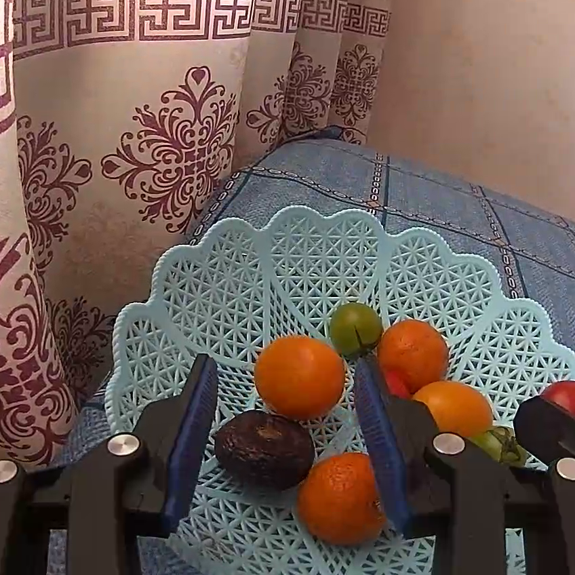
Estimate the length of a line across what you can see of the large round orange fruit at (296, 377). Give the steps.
Physical size ≈ 4.1 cm
Edges: (255, 364), (342, 391)
Apparent size = √((342 - 255)² + (391 - 364)²) = 91 px
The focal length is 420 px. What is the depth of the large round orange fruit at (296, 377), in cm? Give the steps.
Distance from the camera = focal length × physical size / apparent size = 420 × 4.1 / 91 = 18.9 cm
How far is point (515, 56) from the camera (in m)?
0.84
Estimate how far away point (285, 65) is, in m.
0.41
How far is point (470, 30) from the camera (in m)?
0.85
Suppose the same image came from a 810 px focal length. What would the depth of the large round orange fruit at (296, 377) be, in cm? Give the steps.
Distance from the camera = focal length × physical size / apparent size = 810 × 4.1 / 91 = 36.5 cm
